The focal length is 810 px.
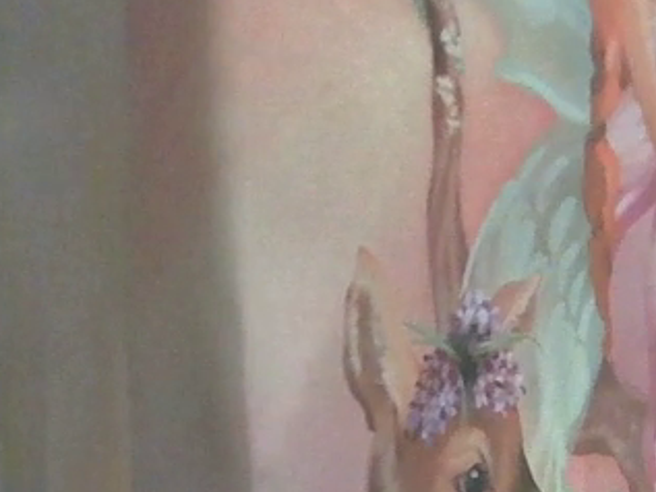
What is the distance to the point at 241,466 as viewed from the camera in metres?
0.063

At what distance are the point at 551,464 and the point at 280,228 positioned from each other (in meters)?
0.038

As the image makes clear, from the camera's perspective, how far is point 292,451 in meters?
0.065

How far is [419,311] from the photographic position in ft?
0.243

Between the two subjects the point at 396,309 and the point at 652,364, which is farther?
the point at 652,364

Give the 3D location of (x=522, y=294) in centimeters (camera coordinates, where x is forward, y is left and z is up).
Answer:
(8.2, -1.9, -0.5)

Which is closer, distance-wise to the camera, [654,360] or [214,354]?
[214,354]

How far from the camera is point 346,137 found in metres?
0.072

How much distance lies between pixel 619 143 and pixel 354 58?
1.46 inches

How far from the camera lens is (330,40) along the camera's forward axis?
73 mm

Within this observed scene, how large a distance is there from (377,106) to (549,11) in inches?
1.06

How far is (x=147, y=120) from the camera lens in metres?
0.070

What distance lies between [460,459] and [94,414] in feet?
0.112

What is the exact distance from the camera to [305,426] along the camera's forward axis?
0.216 ft

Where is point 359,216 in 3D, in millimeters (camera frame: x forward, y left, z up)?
(72, -3, 2)

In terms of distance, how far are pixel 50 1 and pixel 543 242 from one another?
0.057 meters

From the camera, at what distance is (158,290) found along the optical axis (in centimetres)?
6.8

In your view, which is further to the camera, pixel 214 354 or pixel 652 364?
pixel 652 364

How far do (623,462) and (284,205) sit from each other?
0.051 meters

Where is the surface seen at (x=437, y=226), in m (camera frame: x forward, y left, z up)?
(0.077, -0.010, 0.002)

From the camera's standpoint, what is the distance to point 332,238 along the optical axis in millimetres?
70
